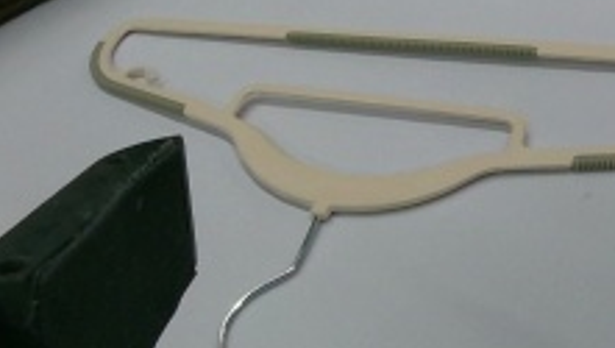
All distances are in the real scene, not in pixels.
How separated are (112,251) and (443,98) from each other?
0.24m

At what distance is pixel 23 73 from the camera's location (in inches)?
16.21

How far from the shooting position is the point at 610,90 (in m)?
0.27

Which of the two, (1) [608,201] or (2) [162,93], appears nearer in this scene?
(1) [608,201]

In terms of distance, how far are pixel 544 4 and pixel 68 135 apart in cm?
28.0

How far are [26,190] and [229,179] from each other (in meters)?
0.11

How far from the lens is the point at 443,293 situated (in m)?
0.22

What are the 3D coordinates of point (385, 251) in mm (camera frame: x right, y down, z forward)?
(32, 31, 244)

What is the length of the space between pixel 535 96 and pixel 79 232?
0.26 meters

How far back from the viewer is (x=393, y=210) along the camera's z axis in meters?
0.26

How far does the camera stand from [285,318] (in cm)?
23.5

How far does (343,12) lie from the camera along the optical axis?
0.38 m

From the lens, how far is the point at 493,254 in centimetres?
22.9

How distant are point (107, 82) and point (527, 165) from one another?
0.822 ft

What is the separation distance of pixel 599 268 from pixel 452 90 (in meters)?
0.12

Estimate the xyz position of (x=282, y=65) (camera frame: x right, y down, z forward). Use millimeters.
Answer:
(-14, -63, 354)

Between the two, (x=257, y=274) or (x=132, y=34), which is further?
(x=132, y=34)

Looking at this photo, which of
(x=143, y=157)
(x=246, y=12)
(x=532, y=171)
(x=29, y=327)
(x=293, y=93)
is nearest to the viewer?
(x=29, y=327)

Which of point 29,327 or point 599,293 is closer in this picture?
point 29,327

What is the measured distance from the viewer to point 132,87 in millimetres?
363

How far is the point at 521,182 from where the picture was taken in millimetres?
250

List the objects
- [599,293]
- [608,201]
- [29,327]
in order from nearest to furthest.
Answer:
[29,327], [599,293], [608,201]

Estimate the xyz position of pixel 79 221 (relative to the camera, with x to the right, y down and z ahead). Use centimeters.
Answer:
(-2.6, 0.5, 7.5)
